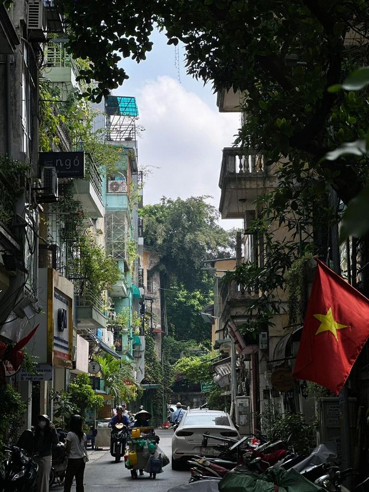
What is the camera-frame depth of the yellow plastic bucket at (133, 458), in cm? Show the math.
Opposite edges: (132, 450), (133, 466)
True size across the view ~ 36.2 cm
Size in the image = sqrt((133 - 132)**2 + (466 - 450)**2) = 16 px
Focal length ~ 780 px
Depth = focal length * true size / size in the image = 780 * 36.2 / 16 = 1764.8 cm
